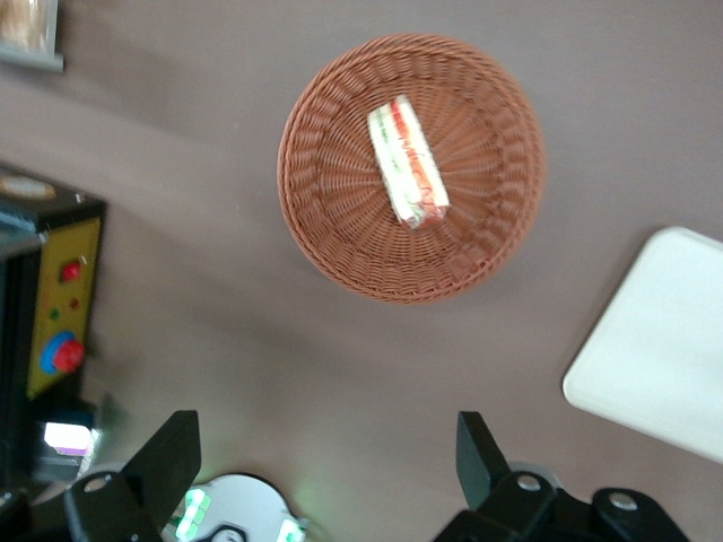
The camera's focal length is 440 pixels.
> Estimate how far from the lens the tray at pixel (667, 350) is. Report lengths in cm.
58.0 centimetres
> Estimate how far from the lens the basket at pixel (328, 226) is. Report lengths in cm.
55.2 centimetres
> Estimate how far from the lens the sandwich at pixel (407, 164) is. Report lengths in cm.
44.2 centimetres
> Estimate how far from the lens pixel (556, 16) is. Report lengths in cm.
47.6 centimetres
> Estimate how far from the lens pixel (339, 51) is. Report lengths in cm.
50.5 centimetres
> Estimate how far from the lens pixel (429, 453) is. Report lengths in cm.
66.1 centimetres
